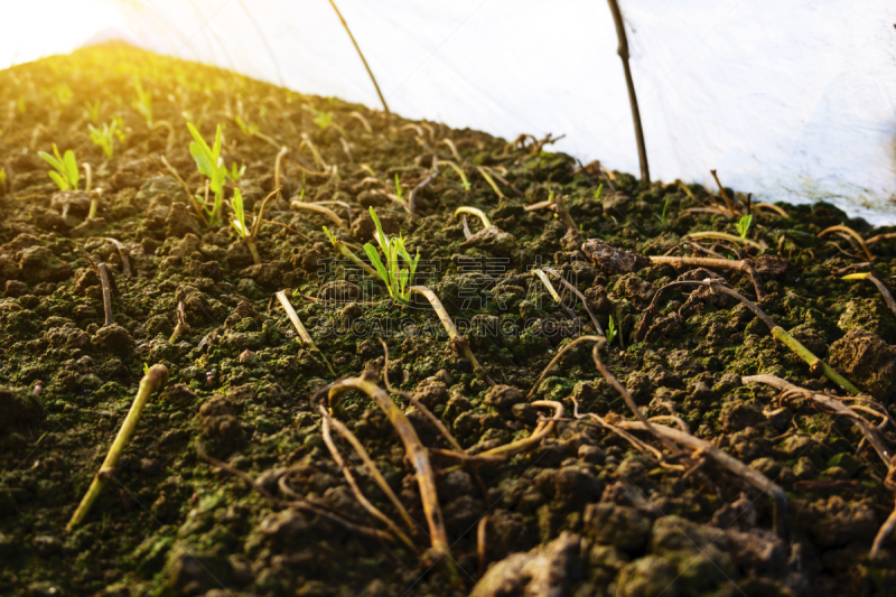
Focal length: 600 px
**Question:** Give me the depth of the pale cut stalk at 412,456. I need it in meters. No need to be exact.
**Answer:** Roughly 0.24 m

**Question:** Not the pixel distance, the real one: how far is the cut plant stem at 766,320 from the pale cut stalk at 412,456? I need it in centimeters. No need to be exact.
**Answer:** Roughly 22 cm

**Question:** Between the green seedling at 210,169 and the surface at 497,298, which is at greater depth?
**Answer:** The green seedling at 210,169

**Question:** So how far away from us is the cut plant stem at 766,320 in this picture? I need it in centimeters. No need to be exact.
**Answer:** Roughly 33 cm

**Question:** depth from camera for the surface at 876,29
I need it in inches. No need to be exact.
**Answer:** Roughly 16 in

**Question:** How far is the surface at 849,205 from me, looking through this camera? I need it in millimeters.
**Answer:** Roughly 500 mm

